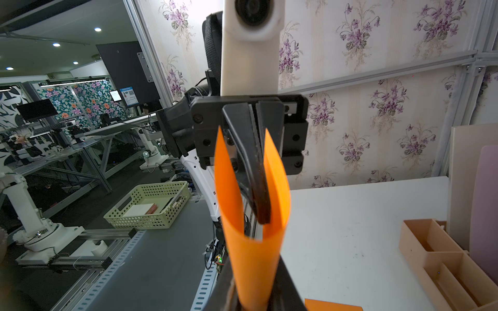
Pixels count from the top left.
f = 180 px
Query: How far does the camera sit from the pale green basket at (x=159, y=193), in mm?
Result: 891 millimetres.
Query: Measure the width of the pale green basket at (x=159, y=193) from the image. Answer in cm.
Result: 31.9 centimetres.
